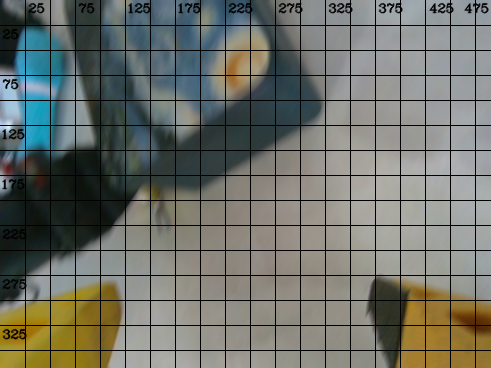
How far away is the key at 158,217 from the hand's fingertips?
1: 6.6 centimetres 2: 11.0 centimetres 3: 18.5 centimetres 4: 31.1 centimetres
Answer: 3: 18.5 centimetres
